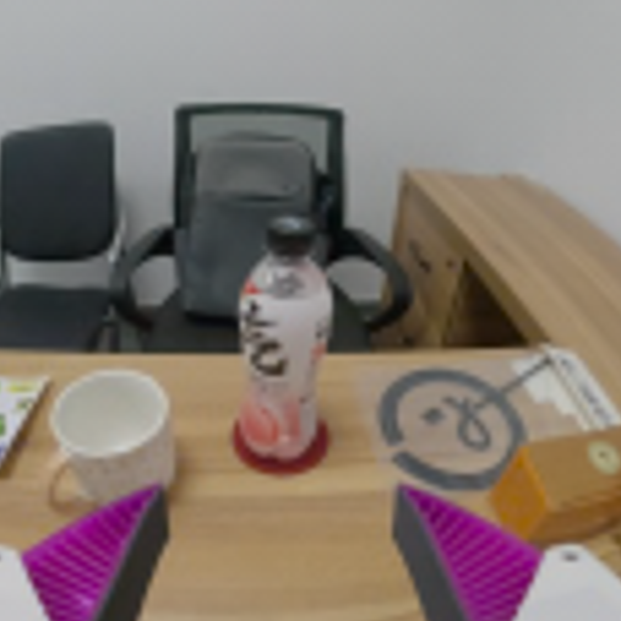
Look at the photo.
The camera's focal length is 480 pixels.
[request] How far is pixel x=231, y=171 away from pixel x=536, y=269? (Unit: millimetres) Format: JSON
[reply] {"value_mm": 654}
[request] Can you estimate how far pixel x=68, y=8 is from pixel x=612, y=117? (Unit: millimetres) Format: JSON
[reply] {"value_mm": 1585}
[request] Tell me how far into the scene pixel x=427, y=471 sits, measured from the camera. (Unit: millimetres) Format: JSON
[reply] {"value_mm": 407}
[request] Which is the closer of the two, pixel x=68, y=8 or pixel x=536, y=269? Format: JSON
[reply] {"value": "pixel x=536, y=269"}
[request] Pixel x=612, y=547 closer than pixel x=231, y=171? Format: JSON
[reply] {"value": true}
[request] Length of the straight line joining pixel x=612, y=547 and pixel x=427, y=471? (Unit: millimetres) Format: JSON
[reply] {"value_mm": 203}
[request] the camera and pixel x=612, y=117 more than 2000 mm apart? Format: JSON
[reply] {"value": false}
